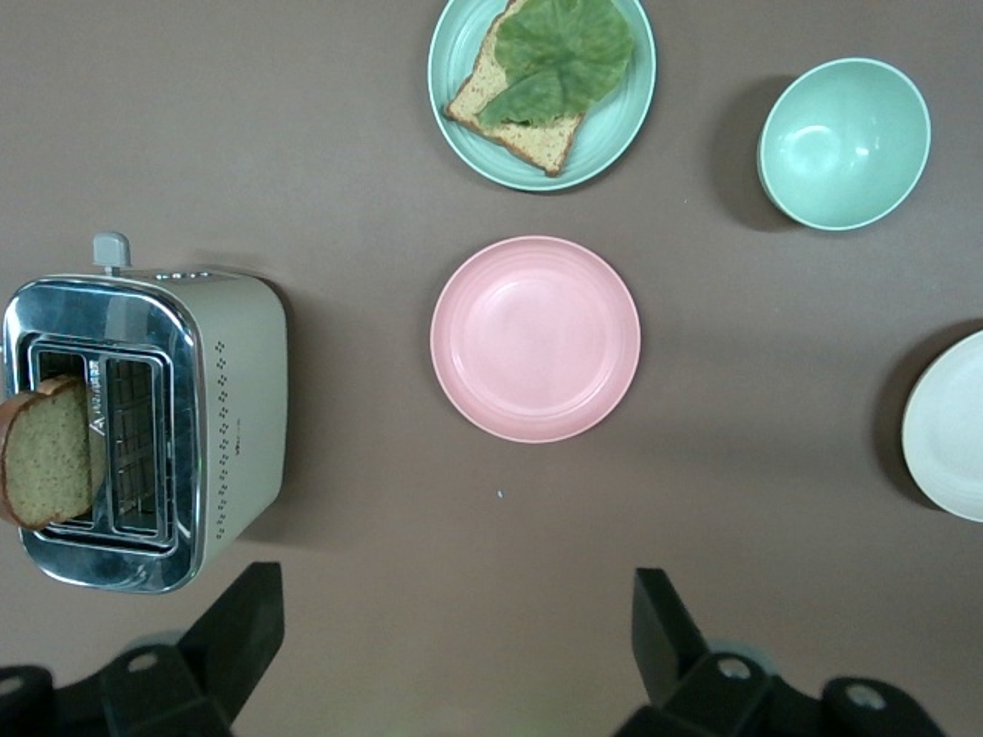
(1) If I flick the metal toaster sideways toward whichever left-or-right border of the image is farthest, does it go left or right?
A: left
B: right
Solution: B: right
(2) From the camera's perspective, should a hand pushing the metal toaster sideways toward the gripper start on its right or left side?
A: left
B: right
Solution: A: left
